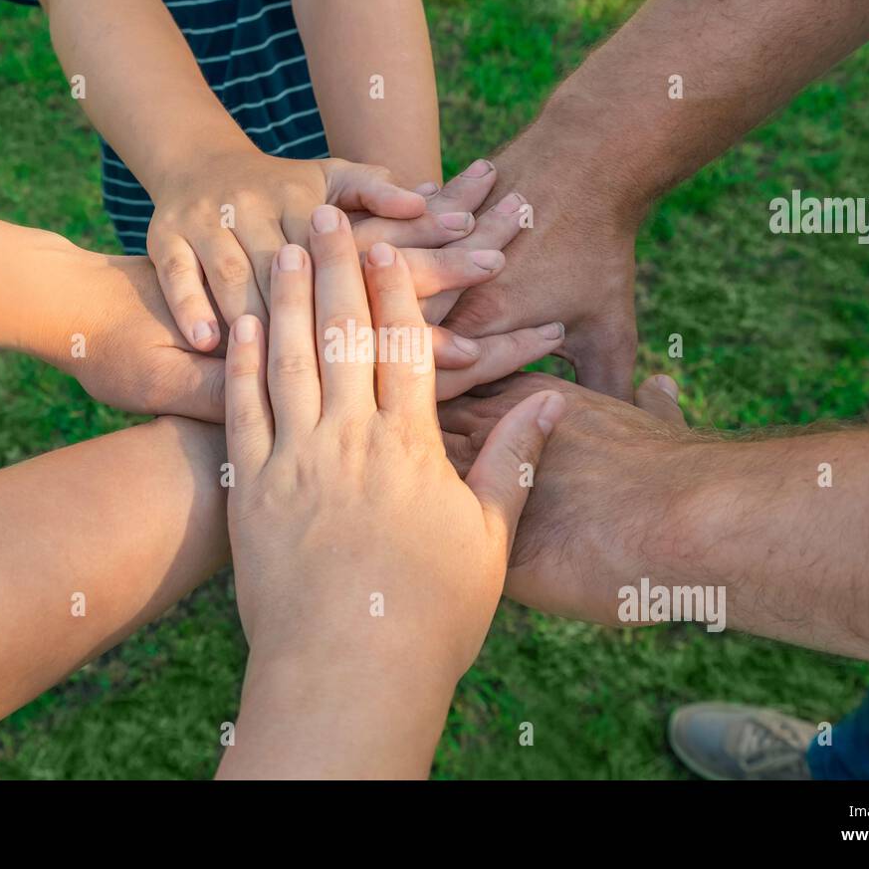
The breadth of the gray sneaker is about 0.09 metres.
